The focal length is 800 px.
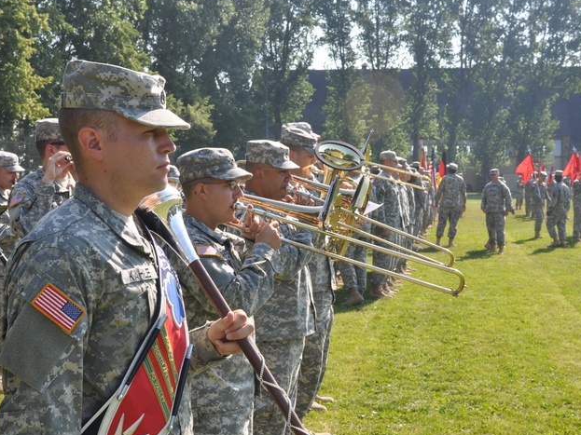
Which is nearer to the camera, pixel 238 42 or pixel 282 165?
pixel 282 165

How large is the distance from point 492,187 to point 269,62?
36.6m

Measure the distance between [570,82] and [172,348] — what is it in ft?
216

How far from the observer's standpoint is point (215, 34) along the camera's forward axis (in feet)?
149

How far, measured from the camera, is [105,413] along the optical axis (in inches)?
88.0

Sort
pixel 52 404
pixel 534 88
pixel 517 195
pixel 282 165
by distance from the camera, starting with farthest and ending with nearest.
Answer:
pixel 534 88 > pixel 517 195 > pixel 282 165 > pixel 52 404

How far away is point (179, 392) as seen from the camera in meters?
2.47

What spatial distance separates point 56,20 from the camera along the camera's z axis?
31276 millimetres

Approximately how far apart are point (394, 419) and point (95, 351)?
601cm

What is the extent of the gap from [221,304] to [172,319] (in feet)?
0.97

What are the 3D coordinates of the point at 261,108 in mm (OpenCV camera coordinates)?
(-1971, -7445, 54645)

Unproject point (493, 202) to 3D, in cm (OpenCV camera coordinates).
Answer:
(573, -42, 2240)

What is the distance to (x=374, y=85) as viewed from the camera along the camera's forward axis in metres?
60.6

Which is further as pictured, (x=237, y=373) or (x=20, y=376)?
(x=237, y=373)

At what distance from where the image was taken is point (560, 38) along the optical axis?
63413mm

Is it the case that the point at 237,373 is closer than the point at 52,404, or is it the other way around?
the point at 52,404

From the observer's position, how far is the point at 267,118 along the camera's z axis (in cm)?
5557

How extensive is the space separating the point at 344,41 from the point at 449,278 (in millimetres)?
45397

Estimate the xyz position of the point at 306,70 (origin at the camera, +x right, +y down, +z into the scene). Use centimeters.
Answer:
(114, -1052, 5722)

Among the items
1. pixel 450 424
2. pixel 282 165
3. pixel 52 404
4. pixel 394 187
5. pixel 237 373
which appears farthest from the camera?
pixel 394 187

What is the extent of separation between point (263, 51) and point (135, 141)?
2157 inches

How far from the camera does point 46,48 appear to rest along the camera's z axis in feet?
108

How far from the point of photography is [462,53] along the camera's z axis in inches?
2453
